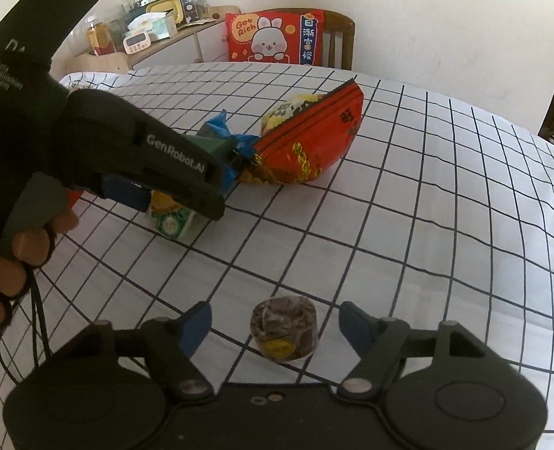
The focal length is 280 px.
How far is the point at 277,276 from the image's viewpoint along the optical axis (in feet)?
0.612

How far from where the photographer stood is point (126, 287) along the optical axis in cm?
19.1

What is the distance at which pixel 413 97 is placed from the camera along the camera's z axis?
336mm

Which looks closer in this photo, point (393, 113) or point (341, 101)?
point (341, 101)

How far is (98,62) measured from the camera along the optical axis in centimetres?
56.2

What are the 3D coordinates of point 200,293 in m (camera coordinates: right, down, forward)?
(-0.053, 0.047, 0.183)

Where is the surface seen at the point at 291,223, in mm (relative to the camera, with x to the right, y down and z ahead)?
(11, -1, 214)

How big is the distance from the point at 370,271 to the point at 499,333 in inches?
4.37

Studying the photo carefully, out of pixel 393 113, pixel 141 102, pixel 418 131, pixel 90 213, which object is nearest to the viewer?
pixel 90 213

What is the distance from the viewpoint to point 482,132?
0.281 m

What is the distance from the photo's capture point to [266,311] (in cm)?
12.9

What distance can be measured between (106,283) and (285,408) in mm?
203

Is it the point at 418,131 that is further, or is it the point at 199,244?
the point at 418,131

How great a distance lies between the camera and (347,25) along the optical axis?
726mm

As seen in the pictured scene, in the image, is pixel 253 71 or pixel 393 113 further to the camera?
pixel 253 71

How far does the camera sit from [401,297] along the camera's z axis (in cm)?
16.7

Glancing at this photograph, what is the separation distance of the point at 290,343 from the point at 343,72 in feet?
1.382

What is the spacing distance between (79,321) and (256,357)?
150mm

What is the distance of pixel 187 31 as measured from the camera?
2.331 feet

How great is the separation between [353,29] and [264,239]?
88.7 cm

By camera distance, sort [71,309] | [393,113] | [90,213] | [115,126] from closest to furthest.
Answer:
[115,126], [71,309], [90,213], [393,113]

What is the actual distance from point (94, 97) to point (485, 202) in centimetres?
29.7

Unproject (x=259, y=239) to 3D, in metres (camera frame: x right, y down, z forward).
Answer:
(-0.013, 0.011, 0.207)
